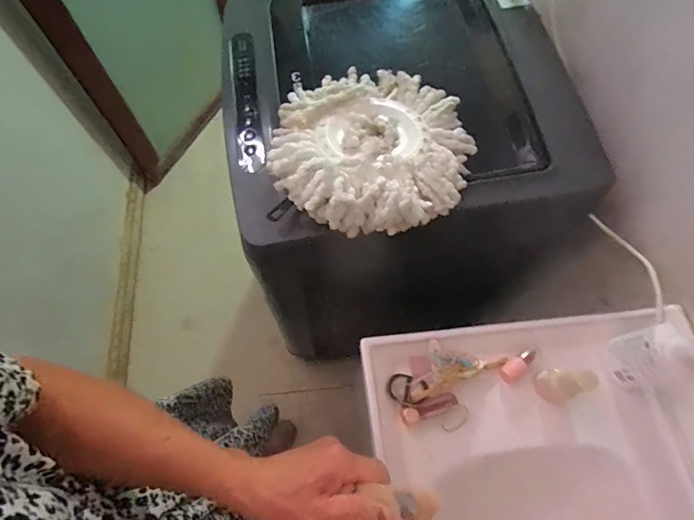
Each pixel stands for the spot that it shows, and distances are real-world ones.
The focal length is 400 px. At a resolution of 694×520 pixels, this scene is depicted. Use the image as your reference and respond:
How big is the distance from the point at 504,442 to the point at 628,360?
0.189m

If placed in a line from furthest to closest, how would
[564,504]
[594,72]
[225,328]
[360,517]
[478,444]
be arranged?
[225,328] → [594,72] → [564,504] → [478,444] → [360,517]

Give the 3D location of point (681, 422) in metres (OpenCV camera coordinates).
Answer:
(0.437, 0.212, 0.526)

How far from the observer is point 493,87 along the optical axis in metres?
0.677

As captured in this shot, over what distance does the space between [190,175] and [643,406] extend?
1438 mm

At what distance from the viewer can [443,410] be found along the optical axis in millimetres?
521

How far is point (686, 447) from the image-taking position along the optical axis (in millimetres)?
524

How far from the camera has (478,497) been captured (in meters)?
0.608

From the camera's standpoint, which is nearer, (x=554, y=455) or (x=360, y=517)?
(x=360, y=517)

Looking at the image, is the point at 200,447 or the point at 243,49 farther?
the point at 243,49

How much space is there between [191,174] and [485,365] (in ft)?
4.200

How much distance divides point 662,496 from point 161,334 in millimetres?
1452

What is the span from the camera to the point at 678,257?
0.601 metres

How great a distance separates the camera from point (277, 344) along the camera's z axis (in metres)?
1.370

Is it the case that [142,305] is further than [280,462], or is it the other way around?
[142,305]

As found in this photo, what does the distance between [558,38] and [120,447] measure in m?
0.858

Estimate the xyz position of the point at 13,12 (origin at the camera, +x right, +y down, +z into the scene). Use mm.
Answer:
(-643, -477, 773)

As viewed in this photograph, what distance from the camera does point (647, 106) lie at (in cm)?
62.2

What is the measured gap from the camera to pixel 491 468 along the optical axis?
60.9 cm

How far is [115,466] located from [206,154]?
128.8 centimetres

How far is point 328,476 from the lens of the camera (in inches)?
12.87

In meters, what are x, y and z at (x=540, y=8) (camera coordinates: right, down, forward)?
(0.346, -0.450, 0.719)

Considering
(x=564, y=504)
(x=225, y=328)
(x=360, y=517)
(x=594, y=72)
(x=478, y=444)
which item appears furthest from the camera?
(x=225, y=328)
